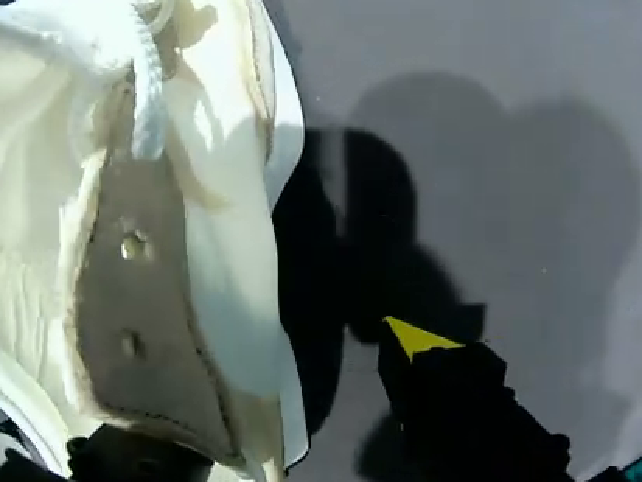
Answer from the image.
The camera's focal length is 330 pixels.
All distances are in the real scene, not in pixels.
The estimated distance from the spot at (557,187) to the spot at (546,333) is 2.8 inches.
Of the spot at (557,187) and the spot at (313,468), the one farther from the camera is the spot at (313,468).
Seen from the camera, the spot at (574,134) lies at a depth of 4.6 inches.
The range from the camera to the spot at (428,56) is 4.8 inches.
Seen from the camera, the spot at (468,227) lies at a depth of 5.1 inches.
